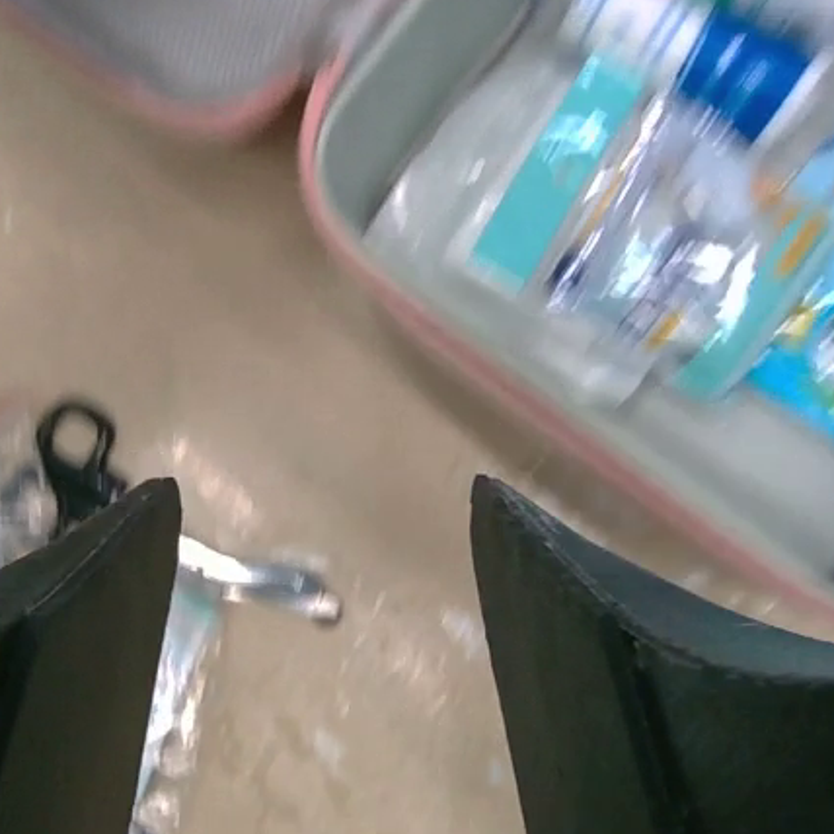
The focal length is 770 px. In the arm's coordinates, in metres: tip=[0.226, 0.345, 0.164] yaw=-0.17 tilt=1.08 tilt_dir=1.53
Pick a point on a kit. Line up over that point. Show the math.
Kit: pixel (433, 121)
Going straight down, the gripper lands at: (411, 522)
Gap right in the picture ≈ 0.014 m
Gap up in the picture ≈ 0.141 m
Picture right, in the arm's axes = (cos(yaw), sin(yaw)) = (cos(-0.17), sin(-0.17)) = (0.986, -0.169)
Picture up, in the arm's axes = (-sin(yaw), cos(yaw)) = (0.169, 0.986)
Move = gap right × picture right + gap up × picture up = 0.014 × (0.986, -0.169) + 0.141 × (0.169, 0.986) = (0.038, 0.137) m
Goal = tip + move = (0.226, 0.345) + (0.038, 0.137) = (0.264, 0.482) m
Distance to move = √(0.038² + 0.137²) = 0.142 m
Lined up to begin with (within 0.02 m)? 0.142 ≥ 0.02, so no
